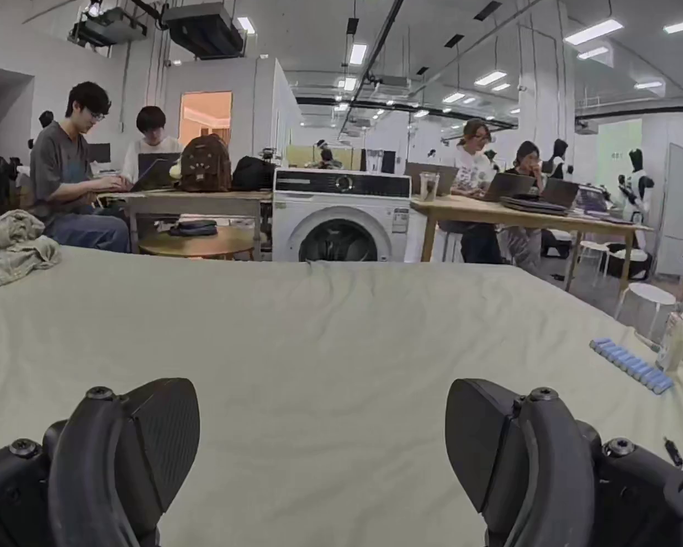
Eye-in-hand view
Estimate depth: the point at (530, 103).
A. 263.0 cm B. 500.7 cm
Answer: B
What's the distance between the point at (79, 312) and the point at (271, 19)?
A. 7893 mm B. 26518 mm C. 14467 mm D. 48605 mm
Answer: A
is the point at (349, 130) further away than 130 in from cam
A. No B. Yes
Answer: B
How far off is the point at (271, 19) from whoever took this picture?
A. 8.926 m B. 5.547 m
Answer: B
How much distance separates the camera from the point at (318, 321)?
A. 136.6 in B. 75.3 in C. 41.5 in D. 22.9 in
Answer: D
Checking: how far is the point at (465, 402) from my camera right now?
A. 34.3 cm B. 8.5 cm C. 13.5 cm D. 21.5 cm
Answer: B
